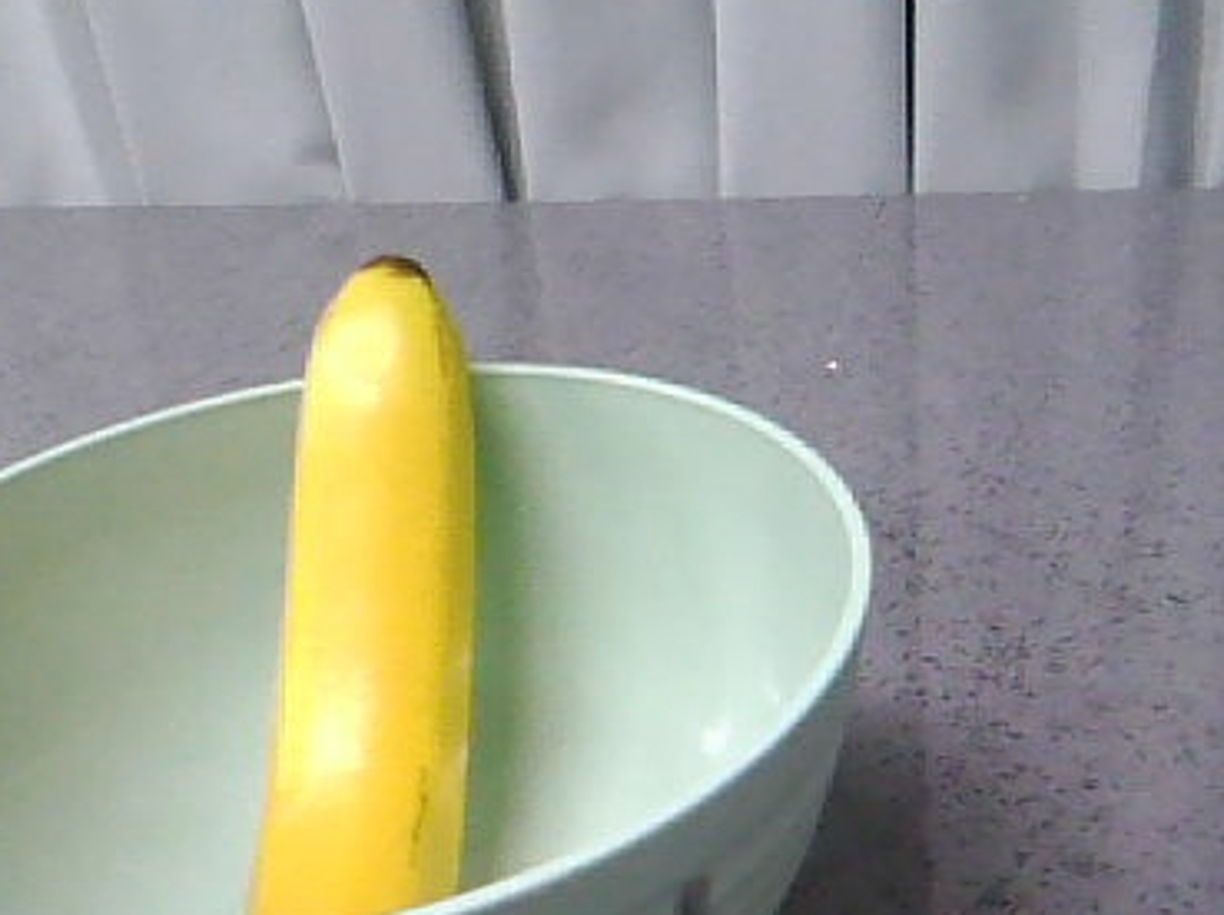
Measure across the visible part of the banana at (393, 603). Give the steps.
Actual size ≈ 3.8 cm
Edges: (285, 592), (473, 612)
Size in the image = sqrt((473 - 285)^2 + (612 - 592)^2) = 189 px
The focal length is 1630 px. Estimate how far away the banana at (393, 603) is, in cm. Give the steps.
Depth = focal length * actual size / size in the image = 1630 * 3.8 / 189 = 32.8 cm
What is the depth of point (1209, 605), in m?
0.439
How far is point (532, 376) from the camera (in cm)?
37.0
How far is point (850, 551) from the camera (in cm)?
28.1
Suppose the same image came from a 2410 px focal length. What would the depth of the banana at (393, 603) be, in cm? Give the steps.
Depth = focal length * actual size / size in the image = 2410 * 3.8 / 189 = 48.5 cm
